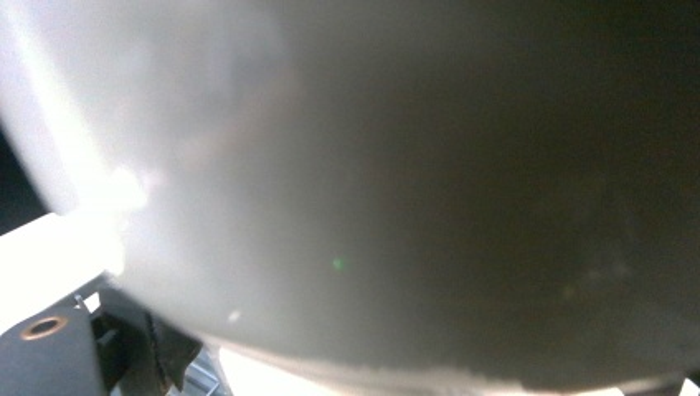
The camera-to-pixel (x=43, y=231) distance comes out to 39.6 cm.
